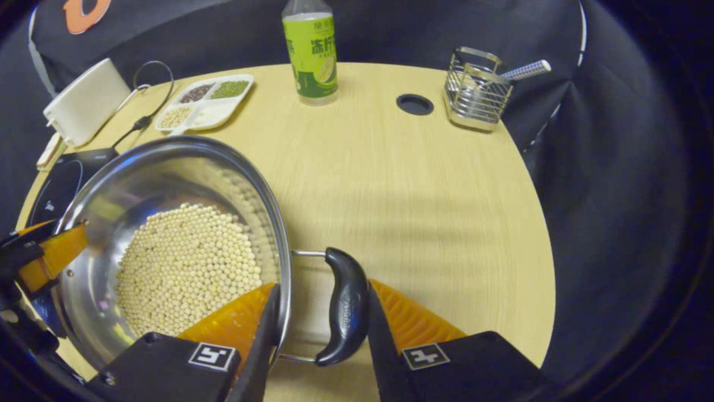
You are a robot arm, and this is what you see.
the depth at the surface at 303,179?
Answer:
I'd estimate 26.0cm.
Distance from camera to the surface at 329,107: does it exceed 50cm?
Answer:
nope
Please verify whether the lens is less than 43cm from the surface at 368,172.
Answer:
yep
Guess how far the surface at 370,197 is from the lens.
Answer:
Depth: 25.0cm.
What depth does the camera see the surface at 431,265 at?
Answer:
That's 21.3cm.
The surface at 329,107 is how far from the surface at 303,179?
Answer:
Roughly 14.7cm.
